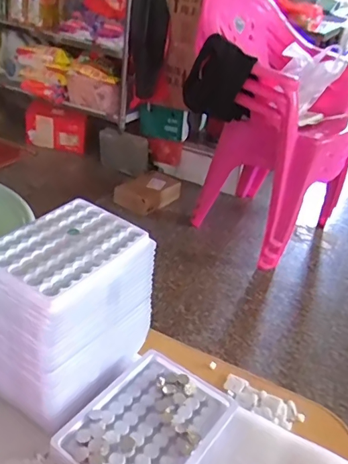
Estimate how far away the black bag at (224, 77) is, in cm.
177.4
